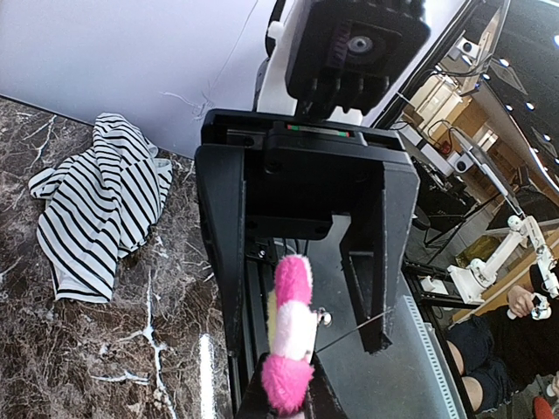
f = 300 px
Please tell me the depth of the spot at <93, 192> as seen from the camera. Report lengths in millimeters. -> I'd say 399 mm.
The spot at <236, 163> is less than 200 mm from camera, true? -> yes
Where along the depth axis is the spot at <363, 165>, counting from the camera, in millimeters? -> It's 133 mm away.
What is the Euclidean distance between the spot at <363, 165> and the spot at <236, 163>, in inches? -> Best guess: 2.3 in.
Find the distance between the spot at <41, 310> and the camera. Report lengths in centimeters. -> It's 27.6 cm away.
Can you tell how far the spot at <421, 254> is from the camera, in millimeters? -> Somewhere near 3046 mm.
